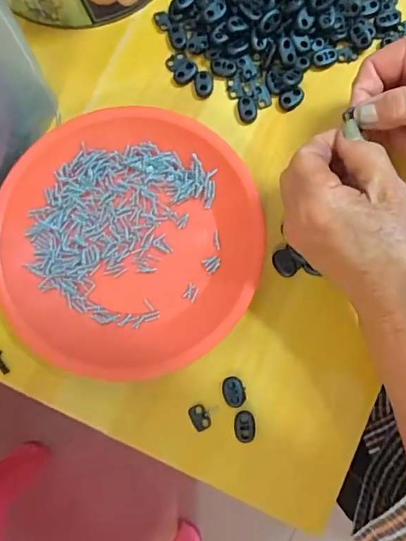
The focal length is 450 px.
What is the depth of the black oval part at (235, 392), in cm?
32.8
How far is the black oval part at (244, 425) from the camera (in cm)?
32.5
